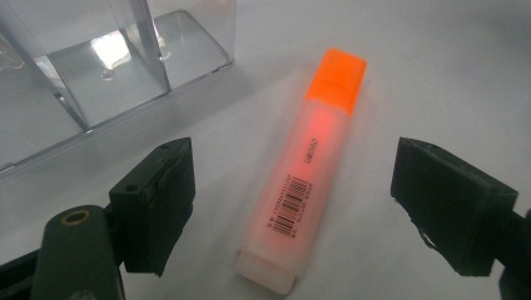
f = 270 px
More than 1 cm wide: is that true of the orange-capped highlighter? yes
